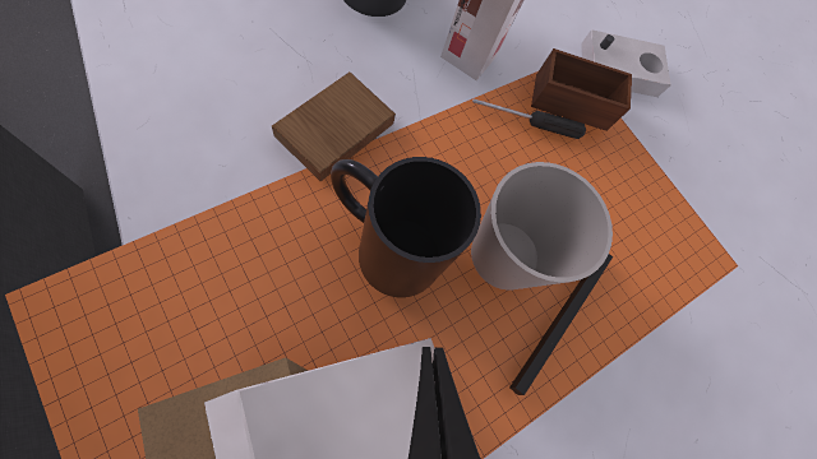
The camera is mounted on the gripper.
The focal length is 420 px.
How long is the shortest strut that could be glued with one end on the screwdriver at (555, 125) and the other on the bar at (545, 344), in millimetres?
approx. 111 mm
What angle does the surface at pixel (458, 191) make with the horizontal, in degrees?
approx. 90 degrees
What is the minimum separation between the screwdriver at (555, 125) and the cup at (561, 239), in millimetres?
approx. 99 mm
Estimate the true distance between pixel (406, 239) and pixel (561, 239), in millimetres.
approx. 119 mm
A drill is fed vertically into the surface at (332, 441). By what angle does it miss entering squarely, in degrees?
approx. 64 degrees
